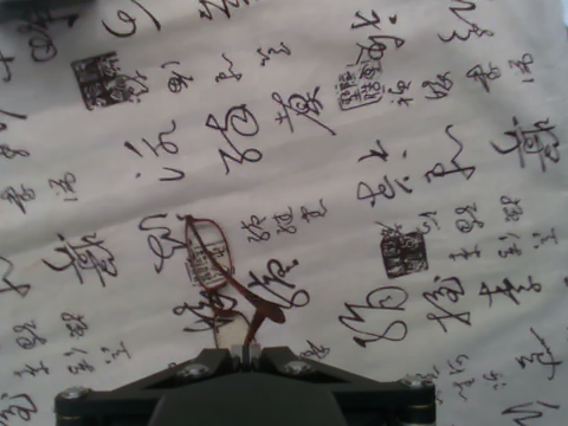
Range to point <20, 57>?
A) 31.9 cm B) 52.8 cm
A
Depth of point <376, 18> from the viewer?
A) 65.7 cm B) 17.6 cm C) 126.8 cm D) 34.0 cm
D
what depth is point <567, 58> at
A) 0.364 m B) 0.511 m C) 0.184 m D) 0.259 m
A
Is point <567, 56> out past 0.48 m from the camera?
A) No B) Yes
A
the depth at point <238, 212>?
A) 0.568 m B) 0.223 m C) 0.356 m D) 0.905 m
C
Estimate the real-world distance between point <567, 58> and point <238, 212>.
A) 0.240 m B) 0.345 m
A
